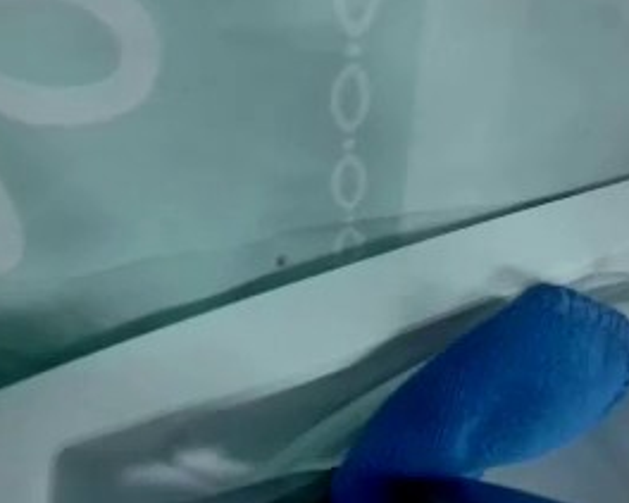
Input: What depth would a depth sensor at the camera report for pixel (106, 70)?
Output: Approximately 7.6 cm
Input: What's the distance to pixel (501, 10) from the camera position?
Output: Approximately 8.2 cm
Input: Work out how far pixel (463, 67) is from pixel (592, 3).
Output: Approximately 5.0 cm
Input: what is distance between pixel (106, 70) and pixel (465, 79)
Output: Approximately 9.2 cm
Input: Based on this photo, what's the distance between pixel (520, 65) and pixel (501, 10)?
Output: Approximately 1.8 cm
